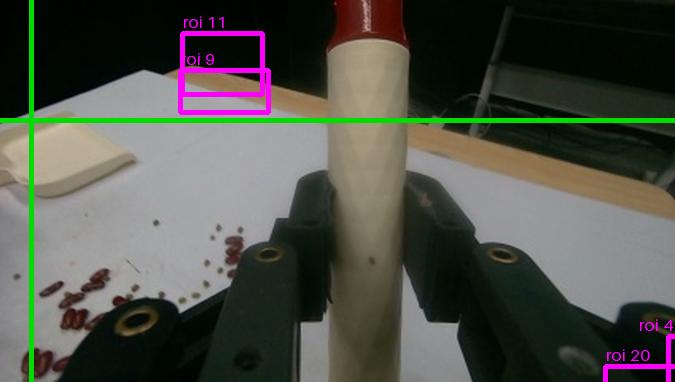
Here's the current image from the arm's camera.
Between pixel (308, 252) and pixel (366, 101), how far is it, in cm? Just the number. 4.1
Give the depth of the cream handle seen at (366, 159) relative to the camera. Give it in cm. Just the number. 9.0
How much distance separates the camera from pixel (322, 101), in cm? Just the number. 56.6
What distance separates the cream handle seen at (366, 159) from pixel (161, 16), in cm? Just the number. 132.2
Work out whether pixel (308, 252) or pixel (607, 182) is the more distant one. pixel (607, 182)
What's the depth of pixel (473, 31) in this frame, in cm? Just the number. 151.2
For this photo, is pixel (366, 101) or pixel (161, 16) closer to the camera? pixel (366, 101)
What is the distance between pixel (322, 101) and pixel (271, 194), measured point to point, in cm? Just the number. 25.9
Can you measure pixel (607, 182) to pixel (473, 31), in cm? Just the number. 133.8
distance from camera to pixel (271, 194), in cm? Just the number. 36.0
